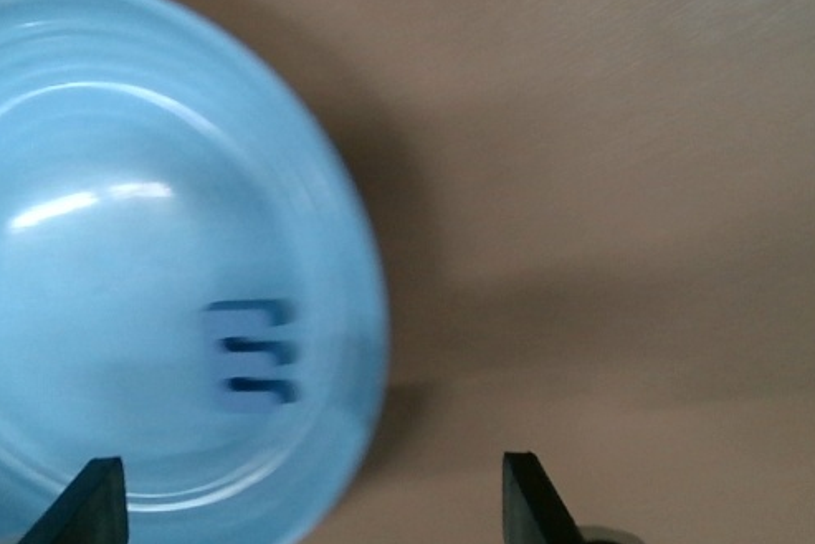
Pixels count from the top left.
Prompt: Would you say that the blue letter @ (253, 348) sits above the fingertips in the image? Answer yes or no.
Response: yes

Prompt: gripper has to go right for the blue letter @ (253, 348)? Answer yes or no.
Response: no

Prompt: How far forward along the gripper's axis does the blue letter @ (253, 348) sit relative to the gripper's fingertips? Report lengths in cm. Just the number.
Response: 4.3

